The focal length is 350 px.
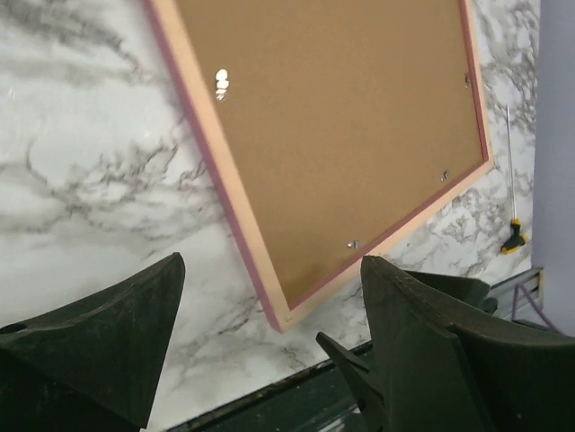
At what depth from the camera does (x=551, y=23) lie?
66.0cm

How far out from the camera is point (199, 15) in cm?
26.4

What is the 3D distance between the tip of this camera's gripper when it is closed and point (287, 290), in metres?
0.19

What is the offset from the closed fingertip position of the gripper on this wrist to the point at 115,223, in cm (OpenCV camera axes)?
(-11.8, -1.6, 10.0)

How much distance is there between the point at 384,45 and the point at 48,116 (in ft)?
1.10

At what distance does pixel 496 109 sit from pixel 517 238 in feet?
0.77

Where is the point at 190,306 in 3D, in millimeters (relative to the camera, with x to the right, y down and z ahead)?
(-81, 70, 287)

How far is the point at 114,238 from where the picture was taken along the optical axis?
249mm

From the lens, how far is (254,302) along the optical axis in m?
0.32

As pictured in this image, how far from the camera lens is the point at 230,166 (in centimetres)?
27.8

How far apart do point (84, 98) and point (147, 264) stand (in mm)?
122

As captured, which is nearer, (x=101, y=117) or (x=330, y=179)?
(x=101, y=117)

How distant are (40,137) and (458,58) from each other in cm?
49.8

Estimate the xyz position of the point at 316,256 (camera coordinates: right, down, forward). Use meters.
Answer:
(0.027, 0.036, 0.350)

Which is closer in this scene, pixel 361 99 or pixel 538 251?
pixel 361 99

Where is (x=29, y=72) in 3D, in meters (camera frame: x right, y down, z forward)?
(-0.160, -0.091, 0.214)

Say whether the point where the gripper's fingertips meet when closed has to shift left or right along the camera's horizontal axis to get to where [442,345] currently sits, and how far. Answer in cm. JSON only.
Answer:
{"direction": "right", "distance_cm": 3.9}

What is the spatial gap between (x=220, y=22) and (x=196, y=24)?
0.02 meters

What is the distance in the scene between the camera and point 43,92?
219mm

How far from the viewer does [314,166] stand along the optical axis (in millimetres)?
340

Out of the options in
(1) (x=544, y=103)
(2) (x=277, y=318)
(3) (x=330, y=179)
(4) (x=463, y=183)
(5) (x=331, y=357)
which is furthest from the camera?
(1) (x=544, y=103)

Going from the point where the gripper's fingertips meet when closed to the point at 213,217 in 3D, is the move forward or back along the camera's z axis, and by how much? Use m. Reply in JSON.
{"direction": "forward", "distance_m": 0.144}

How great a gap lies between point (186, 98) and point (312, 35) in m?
0.14

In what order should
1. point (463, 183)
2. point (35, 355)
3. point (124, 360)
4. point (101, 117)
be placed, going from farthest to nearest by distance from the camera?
point (463, 183), point (101, 117), point (124, 360), point (35, 355)

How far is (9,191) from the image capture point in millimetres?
212

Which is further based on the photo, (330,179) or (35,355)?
(330,179)

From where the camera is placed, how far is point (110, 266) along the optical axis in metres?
0.25
